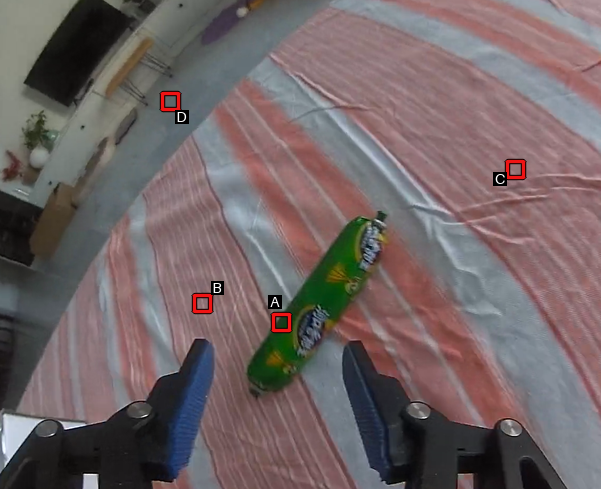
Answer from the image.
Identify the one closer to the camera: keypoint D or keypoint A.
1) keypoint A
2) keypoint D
1
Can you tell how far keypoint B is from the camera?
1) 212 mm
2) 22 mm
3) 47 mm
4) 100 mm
1
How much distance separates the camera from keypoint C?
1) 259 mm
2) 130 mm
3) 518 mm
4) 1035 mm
2
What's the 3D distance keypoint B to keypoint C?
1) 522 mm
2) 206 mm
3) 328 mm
2
